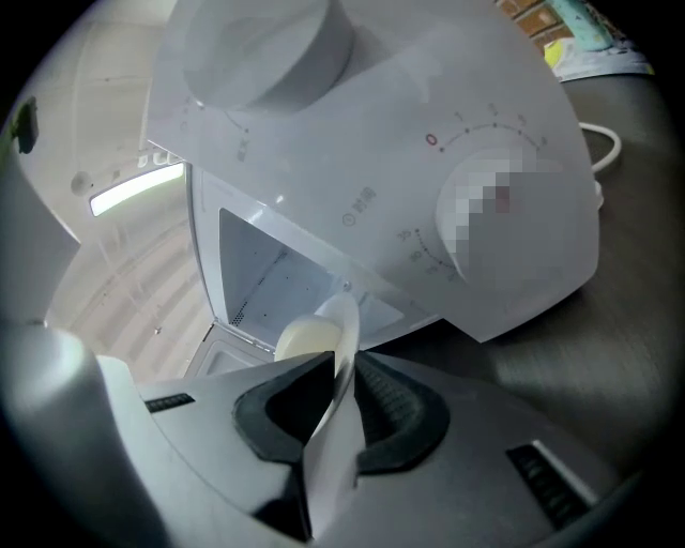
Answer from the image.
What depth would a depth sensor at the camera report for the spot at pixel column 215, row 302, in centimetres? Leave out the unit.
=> 21.4
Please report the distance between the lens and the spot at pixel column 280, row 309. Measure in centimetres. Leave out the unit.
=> 36.4
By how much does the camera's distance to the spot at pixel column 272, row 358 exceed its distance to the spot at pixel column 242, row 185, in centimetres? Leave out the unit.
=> 22.1
